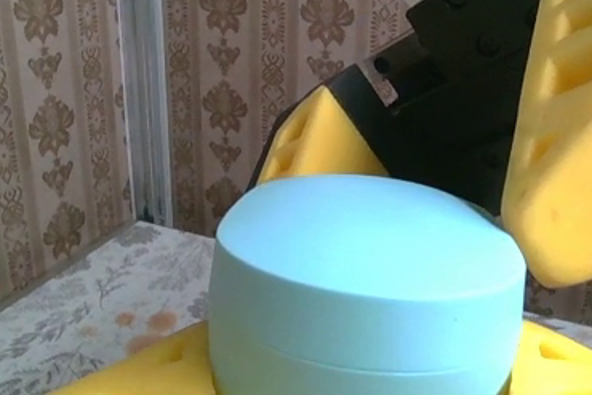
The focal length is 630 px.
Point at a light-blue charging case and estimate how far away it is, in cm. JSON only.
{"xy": [367, 296], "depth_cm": 6.2}
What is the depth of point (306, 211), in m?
0.081
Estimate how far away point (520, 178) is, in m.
0.092
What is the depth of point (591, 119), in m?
0.088
